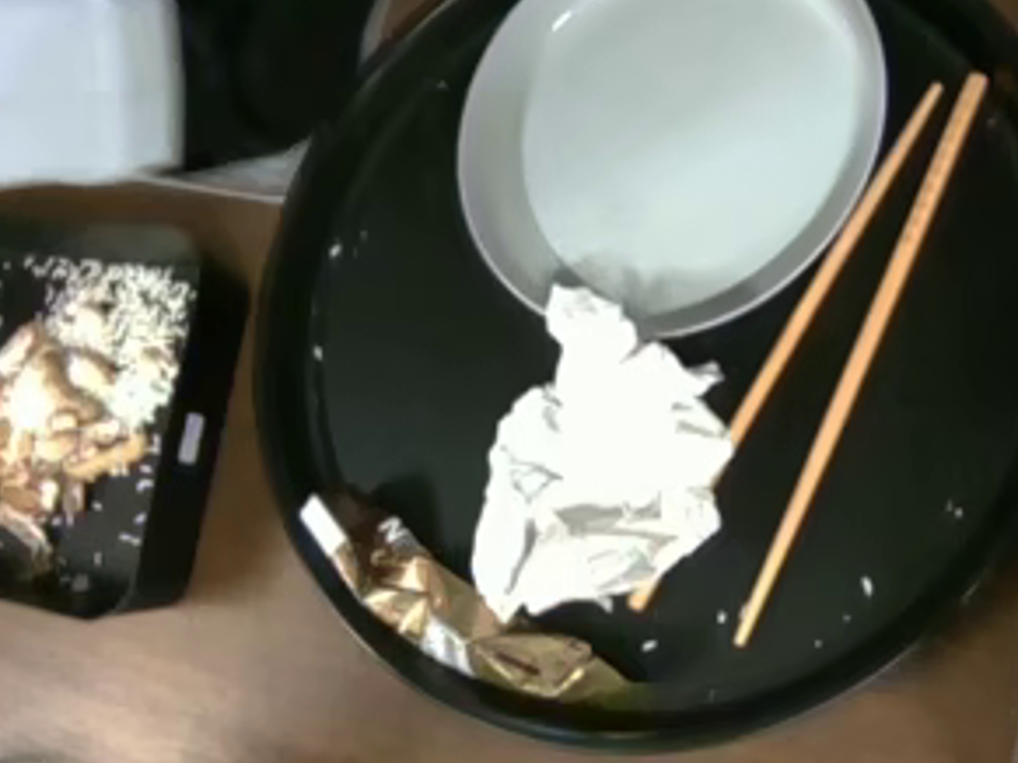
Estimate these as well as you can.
need width of the big round black tray at pixel (x=400, y=341)
(in metres) A rough figure will do. Number only. 0.36
In this picture, how far from the camera is the gold foil wrapper at pixel (x=421, y=600)? (in metres) A rough figure will do. Number only. 0.48
